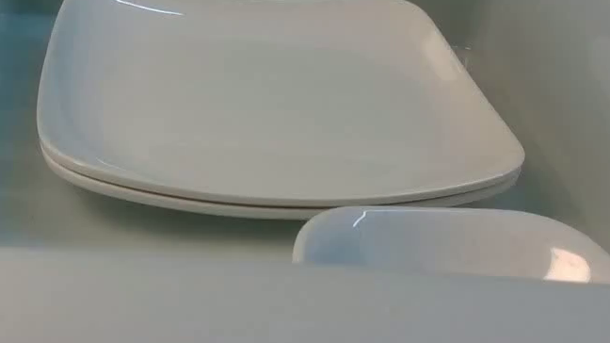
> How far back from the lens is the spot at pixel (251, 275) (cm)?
Approx. 13.5 cm.
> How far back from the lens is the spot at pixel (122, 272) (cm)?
Approx. 13.2 cm.
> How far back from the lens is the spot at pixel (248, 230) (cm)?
Approx. 39.3 cm.
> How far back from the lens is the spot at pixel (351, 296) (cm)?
Approx. 13.4 cm.
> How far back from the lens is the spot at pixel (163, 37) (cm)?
Approx. 49.9 cm.
